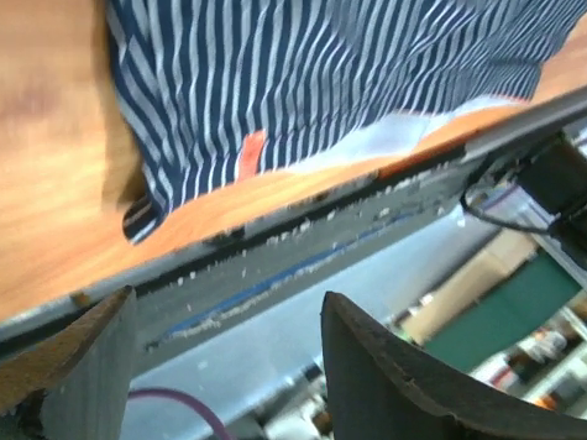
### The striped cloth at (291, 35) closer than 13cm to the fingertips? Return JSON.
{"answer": true}

